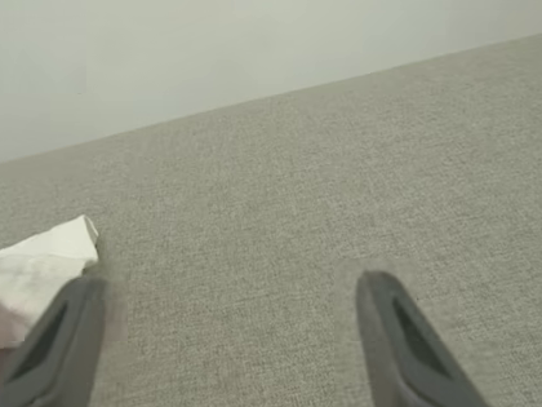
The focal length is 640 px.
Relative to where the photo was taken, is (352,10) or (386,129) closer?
(386,129)

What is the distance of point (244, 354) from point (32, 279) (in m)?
0.08

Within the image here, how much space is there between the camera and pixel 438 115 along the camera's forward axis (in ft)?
1.22

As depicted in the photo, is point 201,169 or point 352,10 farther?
point 352,10

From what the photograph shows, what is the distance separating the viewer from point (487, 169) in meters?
0.30

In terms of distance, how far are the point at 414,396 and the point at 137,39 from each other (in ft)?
1.89

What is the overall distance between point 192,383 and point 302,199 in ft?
0.40

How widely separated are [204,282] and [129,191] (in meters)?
0.11

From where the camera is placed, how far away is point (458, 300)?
0.756 feet

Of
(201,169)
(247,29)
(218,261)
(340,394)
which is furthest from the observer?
(247,29)

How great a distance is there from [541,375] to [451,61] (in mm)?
300

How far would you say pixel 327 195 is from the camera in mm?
309

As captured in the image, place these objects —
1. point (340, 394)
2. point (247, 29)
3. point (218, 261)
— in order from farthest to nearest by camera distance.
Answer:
point (247, 29) > point (218, 261) > point (340, 394)

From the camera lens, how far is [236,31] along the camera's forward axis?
61.6 cm

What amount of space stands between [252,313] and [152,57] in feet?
1.41

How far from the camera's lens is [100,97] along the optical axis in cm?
63.0

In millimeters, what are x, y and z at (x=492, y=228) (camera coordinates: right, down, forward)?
(92, 10, 263)

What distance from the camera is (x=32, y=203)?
0.37 metres

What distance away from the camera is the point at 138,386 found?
0.22 m

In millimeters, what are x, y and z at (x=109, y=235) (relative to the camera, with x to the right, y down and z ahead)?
(-80, 16, 313)

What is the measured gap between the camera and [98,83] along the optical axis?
0.62 m

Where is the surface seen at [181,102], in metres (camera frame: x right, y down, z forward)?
(-0.088, -0.099, 0.639)
